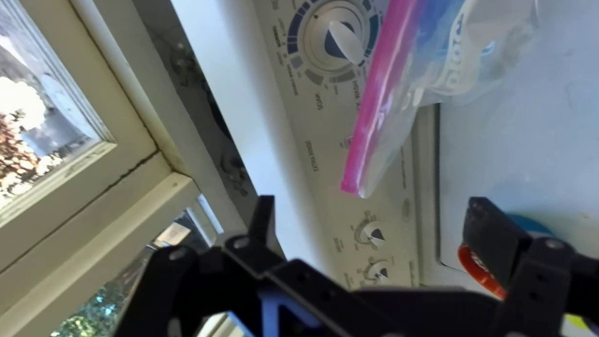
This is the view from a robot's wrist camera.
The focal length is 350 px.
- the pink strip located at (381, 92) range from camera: 8.2 in
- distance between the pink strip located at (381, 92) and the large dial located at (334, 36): 4.9 in
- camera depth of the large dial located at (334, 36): 12.2 in
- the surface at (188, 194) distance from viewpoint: 23.4 in
